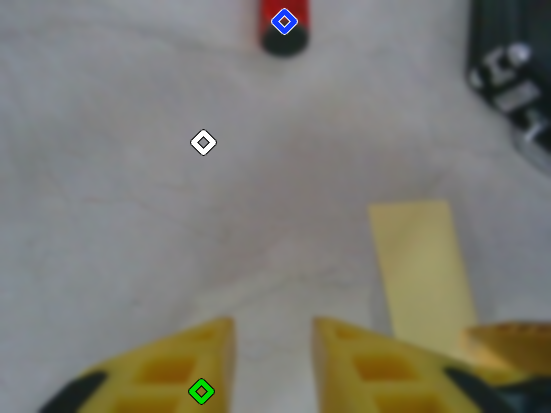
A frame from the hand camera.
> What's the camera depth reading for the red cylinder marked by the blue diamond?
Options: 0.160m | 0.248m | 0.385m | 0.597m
0.248m
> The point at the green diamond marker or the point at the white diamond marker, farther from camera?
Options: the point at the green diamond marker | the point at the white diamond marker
the point at the white diamond marker
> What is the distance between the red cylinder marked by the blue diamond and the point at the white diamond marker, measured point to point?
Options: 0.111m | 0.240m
0.111m
